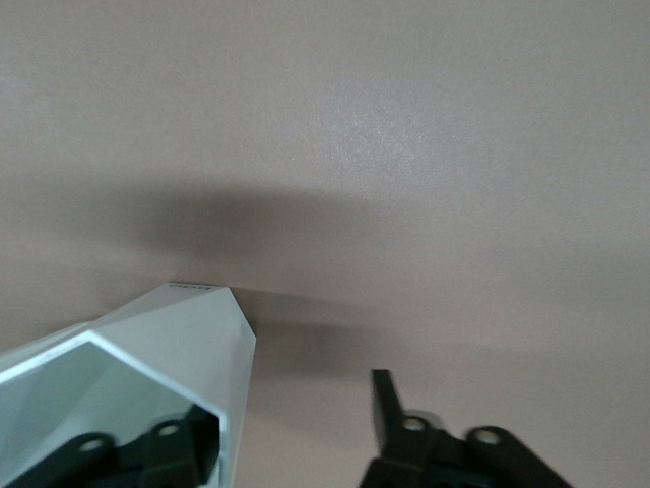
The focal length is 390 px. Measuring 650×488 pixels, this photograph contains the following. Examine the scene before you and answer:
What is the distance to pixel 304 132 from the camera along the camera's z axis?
19.2 cm

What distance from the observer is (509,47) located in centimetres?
18.8

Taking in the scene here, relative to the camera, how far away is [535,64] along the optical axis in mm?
190

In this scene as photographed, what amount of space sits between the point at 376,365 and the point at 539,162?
0.135 m

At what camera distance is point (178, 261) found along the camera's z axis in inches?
7.88

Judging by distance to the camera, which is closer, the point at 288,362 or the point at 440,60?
the point at 440,60

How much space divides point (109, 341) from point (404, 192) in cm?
14.6

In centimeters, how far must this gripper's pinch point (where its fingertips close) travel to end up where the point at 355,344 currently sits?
5.4

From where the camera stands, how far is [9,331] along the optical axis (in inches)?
7.98

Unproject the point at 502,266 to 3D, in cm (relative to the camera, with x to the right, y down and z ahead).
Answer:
(9.2, 1.1, 20.7)

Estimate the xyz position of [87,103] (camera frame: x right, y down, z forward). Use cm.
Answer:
(-11.5, -6.8, 18.6)

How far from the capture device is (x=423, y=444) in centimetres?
10.5

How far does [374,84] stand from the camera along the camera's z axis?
19.0 cm

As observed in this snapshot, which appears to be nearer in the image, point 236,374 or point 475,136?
point 236,374

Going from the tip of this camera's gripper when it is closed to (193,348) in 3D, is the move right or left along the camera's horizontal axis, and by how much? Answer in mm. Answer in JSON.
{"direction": "left", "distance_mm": 33}

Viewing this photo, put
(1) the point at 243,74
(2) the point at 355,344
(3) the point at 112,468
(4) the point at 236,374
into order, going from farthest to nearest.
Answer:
1. (2) the point at 355,344
2. (1) the point at 243,74
3. (4) the point at 236,374
4. (3) the point at 112,468

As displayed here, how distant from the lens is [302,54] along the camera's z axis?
0.186 metres

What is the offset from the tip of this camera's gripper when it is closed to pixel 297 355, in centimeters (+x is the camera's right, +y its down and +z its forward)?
(-0.6, -0.1, 4.7)

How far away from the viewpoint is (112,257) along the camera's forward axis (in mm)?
198

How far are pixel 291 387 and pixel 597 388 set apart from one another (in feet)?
0.565

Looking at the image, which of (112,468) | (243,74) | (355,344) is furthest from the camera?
(355,344)

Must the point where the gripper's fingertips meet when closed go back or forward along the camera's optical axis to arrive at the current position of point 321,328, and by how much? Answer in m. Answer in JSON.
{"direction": "forward", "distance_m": 0.045}

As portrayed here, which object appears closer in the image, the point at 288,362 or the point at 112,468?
the point at 112,468

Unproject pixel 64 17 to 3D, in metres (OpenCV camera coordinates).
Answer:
(-0.121, -0.105, 0.180)

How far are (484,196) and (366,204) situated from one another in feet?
0.200

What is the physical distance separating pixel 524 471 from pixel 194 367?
93 millimetres

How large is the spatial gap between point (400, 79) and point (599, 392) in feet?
0.671
